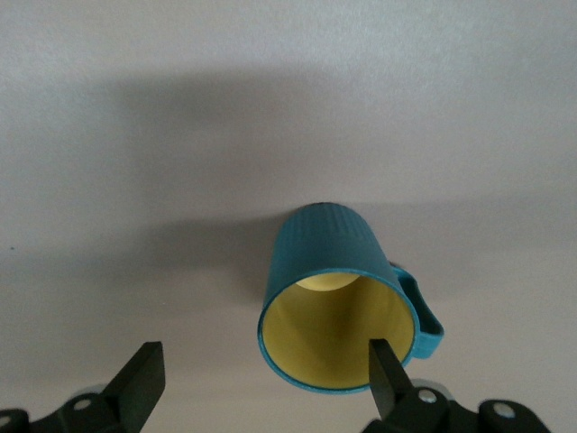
[request] What advance is still needed to bring the fingertips level with the cup near (x=338, y=308)?
[reply] 0.096 m
[request] Test item: indicate whether the cup near (x=338, y=308) is located left or right of the gripper.
[reply] right
